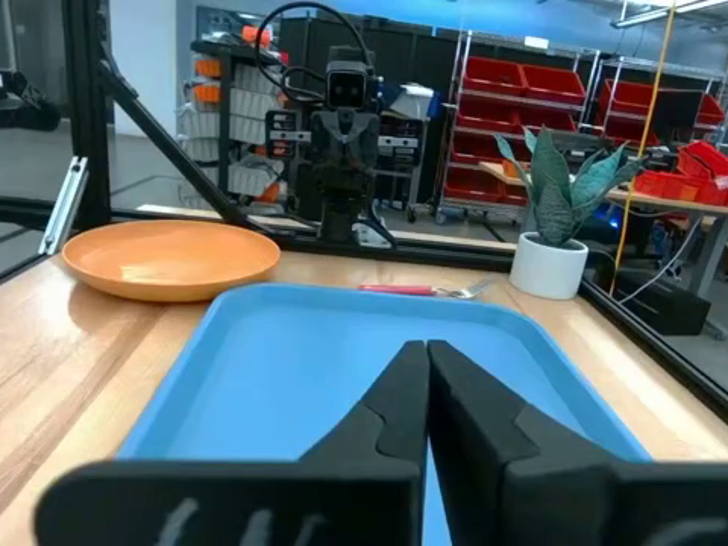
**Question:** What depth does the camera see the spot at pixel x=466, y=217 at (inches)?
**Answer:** 170.6 inches.

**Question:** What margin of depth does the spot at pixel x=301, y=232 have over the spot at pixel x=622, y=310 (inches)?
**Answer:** 5.4 inches.

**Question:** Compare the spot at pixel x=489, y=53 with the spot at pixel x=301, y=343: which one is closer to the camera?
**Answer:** The spot at pixel x=301, y=343.

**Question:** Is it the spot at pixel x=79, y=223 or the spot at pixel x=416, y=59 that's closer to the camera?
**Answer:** The spot at pixel x=79, y=223.

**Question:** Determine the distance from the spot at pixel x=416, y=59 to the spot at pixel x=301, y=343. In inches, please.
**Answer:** 138.7 inches.

